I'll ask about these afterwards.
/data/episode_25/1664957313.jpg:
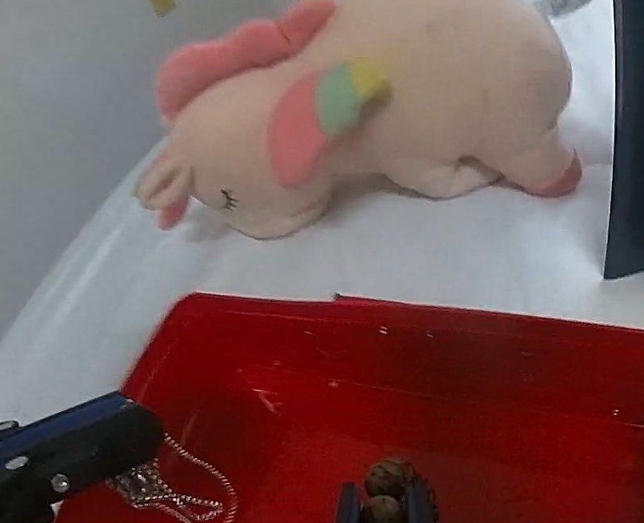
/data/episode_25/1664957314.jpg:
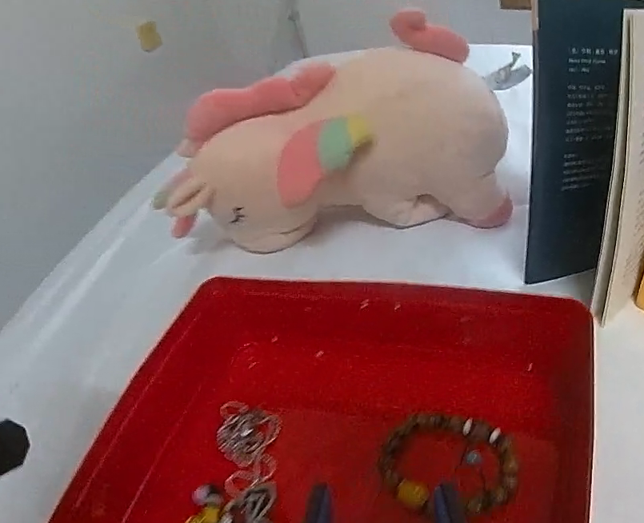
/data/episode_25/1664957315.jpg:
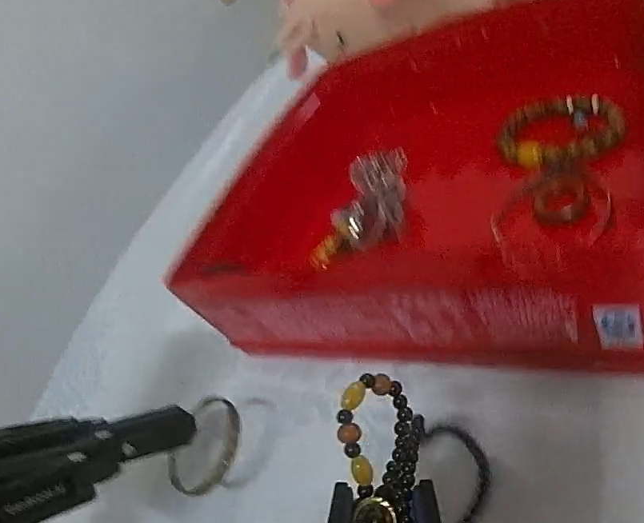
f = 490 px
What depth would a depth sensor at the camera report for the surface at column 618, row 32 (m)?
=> ~0.244 meters
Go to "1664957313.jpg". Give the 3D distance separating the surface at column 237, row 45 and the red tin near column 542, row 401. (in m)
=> ~0.269 meters
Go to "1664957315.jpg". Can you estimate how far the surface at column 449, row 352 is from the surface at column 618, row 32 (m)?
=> ~0.235 meters
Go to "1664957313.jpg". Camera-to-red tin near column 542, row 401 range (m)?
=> ~0.191 meters
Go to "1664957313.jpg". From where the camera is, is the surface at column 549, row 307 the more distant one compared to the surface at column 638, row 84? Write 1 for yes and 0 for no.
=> 1
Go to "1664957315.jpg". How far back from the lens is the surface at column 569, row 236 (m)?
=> ~0.202 meters
